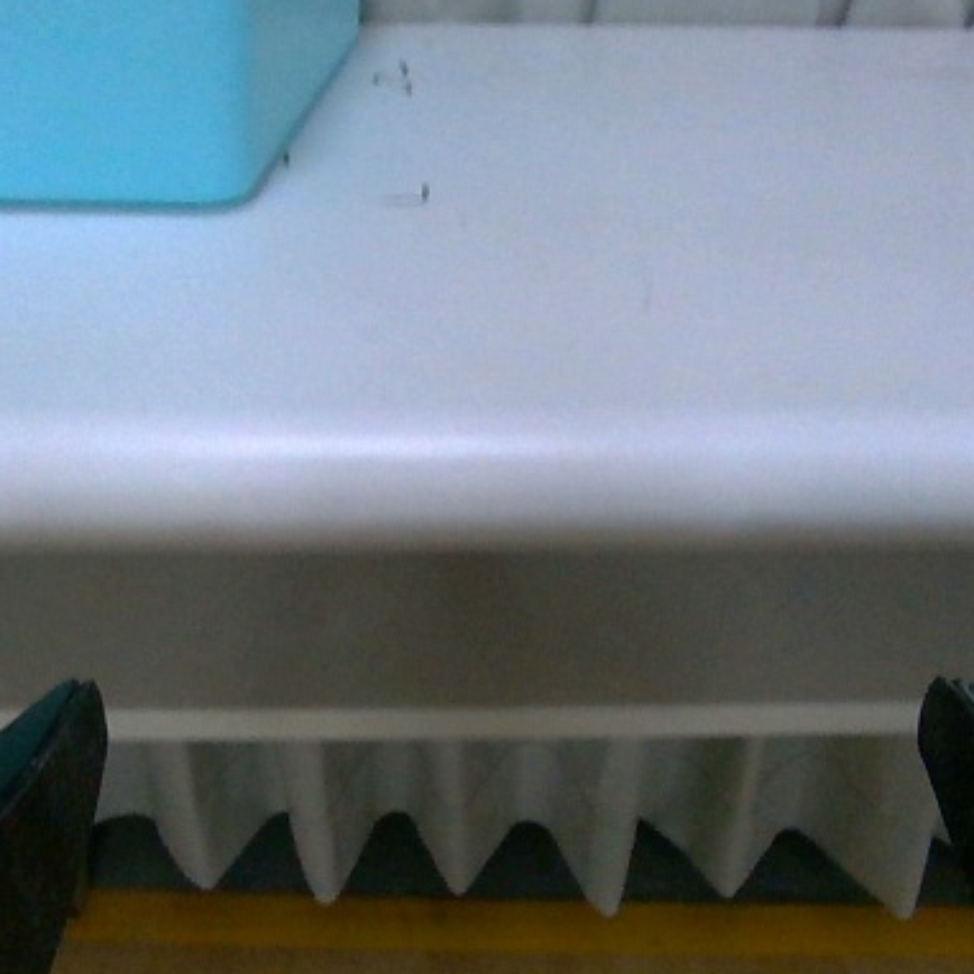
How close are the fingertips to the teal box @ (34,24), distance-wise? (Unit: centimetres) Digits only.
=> 26.0
